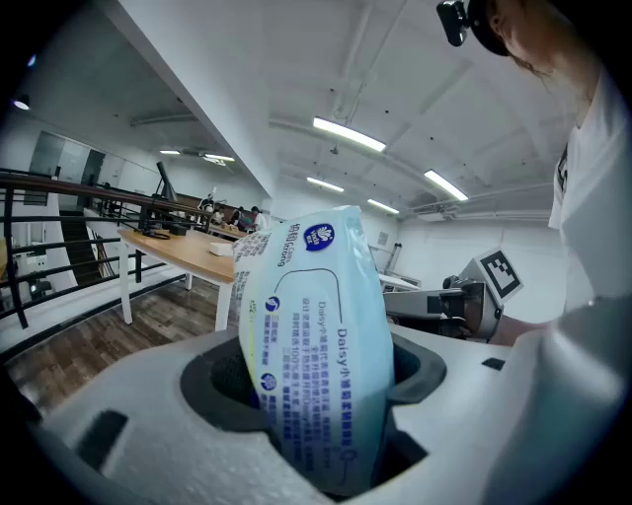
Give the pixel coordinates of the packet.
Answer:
(316, 346)

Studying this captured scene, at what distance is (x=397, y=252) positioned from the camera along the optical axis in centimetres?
613.7

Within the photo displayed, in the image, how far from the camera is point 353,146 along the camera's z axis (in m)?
3.057

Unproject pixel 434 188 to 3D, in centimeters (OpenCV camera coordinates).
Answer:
(336.6, -177.3, 337.3)

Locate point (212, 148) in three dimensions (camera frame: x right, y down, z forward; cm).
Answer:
(-379.4, -381.2, 420.1)

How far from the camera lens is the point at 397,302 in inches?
6.23

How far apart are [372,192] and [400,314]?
18.784 feet

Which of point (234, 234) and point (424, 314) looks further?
point (234, 234)

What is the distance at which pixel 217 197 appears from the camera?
17.843 feet

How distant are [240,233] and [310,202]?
3.679 meters

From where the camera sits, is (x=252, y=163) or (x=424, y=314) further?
(x=252, y=163)

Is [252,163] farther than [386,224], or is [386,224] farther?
[386,224]

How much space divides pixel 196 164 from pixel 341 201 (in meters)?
6.521

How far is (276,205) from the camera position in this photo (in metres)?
5.783

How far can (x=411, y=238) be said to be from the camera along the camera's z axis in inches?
215.07

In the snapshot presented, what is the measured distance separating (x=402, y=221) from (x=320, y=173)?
170.12 inches

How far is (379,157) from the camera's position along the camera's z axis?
3.138m

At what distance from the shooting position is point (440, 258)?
382.5 centimetres
